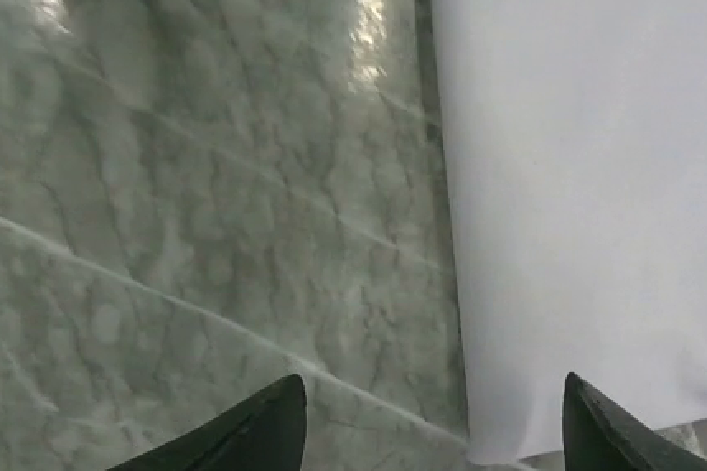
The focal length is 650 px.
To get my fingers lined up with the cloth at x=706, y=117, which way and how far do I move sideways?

right: 7.9 centimetres

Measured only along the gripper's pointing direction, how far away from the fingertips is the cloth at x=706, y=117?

roughly 8.4 centimetres

